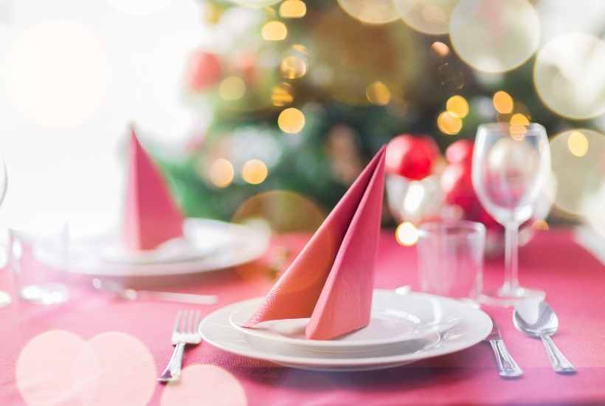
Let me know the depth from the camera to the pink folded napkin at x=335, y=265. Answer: 106.9 centimetres
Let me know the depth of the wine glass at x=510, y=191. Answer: 134.4 centimetres
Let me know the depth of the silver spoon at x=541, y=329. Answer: 113.8 centimetres
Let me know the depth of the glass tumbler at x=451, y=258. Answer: 133.7 centimetres
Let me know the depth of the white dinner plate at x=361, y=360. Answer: 98.5 centimetres
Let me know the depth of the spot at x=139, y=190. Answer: 144.1 centimetres
